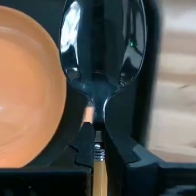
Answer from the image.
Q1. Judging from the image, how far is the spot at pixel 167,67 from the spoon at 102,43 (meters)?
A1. Roughly 0.219 meters.

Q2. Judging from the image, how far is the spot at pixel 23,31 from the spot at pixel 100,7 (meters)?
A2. Roughly 0.211 meters.

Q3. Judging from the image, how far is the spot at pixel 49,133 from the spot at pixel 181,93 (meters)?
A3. Roughly 0.208 meters.

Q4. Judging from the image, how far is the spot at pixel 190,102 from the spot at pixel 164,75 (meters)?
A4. Roughly 0.058 meters.

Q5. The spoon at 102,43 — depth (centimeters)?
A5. It's roughly 10.1 centimeters from the lens.

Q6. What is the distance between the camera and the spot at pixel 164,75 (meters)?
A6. About 0.291 meters.

